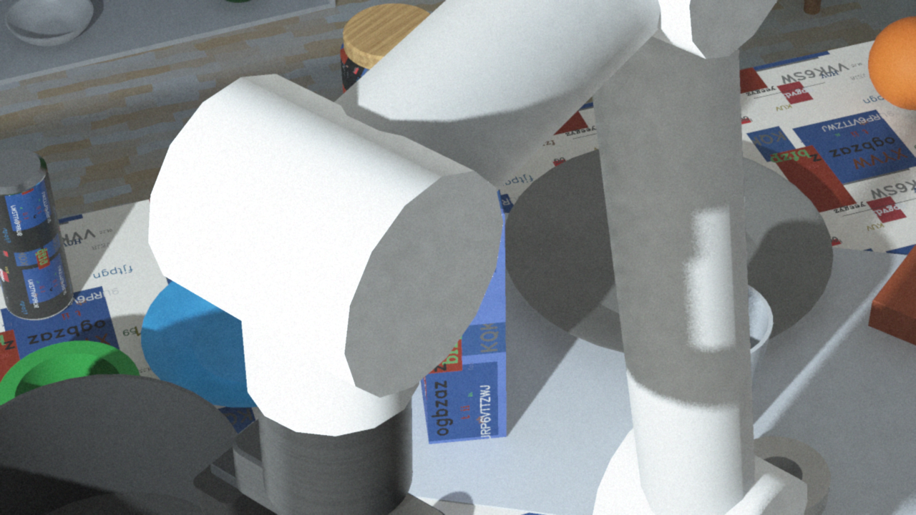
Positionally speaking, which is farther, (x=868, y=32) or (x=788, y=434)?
(x=868, y=32)

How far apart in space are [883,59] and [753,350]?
1.452 ft

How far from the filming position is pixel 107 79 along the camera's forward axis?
10.290 feet

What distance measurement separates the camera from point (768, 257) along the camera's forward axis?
1496 millimetres

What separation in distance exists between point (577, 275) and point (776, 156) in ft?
0.763

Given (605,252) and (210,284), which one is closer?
(210,284)

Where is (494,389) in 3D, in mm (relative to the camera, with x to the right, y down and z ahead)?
(26, 93, 1331)

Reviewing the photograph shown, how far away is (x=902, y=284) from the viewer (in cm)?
143.8

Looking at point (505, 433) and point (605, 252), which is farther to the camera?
point (605, 252)

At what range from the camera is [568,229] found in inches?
60.06

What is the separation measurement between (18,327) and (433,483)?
364 millimetres

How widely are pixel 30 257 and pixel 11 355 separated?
0.079 meters

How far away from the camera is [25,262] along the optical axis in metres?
1.426

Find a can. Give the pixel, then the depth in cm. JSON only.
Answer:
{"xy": [31, 239], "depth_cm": 141.5}

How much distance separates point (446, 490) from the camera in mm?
1329

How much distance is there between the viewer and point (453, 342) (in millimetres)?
694

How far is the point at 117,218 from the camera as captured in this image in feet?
5.123

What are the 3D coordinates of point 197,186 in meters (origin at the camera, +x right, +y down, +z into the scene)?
(-0.091, -0.025, 0.661)
